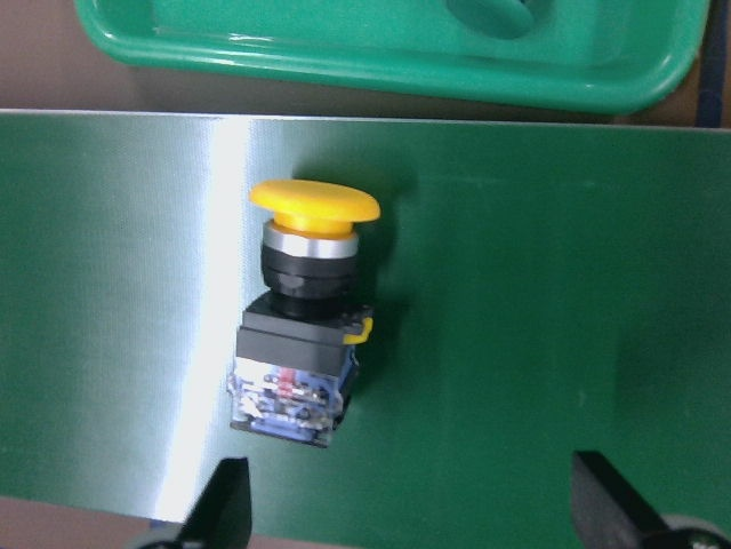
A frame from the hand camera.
Which way must you shift to be aligned with the yellow-capped button at column 305, row 206: left or right?
(A) left
(B) right
(A)

In the tool frame, where vertically is the yellow-capped button at column 305, row 206 compared with the gripper's line of pointing?
(A) down by 7.7 cm
(B) up by 7.7 cm
(B)

